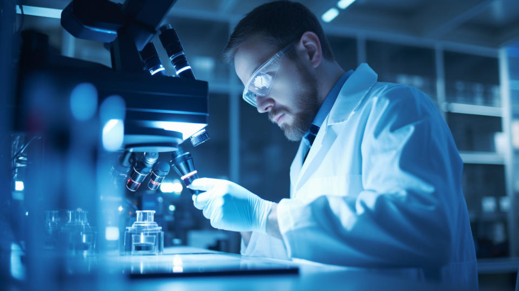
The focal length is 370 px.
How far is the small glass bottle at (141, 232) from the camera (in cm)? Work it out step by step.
Opposite edges: (143, 210), (143, 255)
Real size: about 13.7 cm
Apparent size = 255 - 210 = 45 px
Depth = focal length * real size / apparent size = 370 * 13.7 / 45 = 112.6 cm
